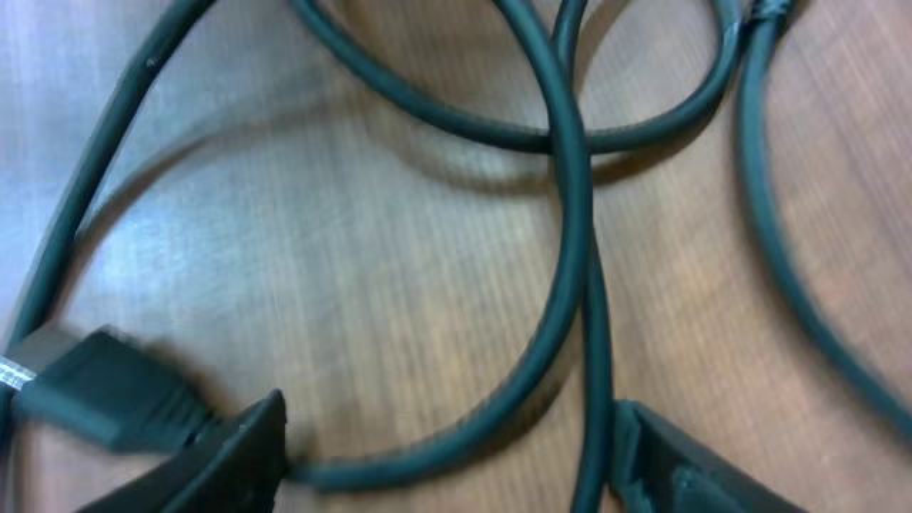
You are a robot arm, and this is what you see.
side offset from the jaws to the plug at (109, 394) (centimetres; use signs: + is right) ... -7.5
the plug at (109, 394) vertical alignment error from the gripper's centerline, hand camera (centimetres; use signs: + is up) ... 0.2
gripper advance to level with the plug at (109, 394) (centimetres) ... 0.6
